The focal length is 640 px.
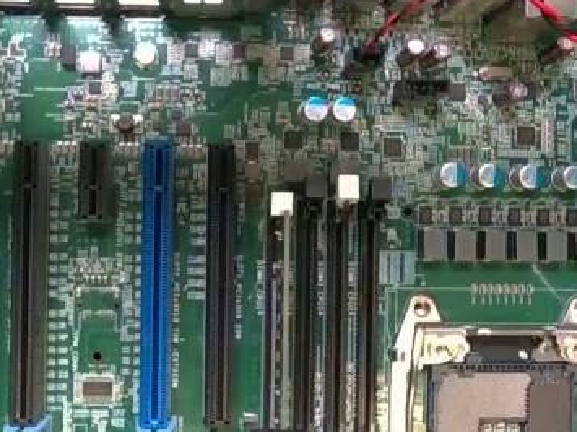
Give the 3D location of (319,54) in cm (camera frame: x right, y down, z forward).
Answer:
(1.0, -5.5, 21.7)

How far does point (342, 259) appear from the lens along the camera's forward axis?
8.43 inches

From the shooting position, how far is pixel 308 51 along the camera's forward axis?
0.713 ft

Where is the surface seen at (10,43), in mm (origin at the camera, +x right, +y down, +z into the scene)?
(-92, -57, 203)

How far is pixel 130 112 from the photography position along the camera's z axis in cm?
20.9

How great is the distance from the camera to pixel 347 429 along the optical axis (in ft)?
0.707

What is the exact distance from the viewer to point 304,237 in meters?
0.213

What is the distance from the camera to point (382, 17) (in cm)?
22.0

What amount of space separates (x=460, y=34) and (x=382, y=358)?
0.114 metres

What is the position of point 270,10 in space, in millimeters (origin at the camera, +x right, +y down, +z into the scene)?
(-6, -70, 216)

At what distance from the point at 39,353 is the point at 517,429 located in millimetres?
162

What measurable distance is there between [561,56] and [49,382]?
202 millimetres

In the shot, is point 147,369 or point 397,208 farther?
point 397,208

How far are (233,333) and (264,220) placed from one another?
1.54 inches

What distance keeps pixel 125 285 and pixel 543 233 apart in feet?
0.462

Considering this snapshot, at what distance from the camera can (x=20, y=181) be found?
0.194 metres

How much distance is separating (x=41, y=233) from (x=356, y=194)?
0.333 ft

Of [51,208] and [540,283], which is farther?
[540,283]

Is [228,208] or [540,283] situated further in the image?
[540,283]

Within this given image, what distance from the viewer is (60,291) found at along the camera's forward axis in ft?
0.673

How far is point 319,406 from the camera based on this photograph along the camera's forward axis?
21.4 cm
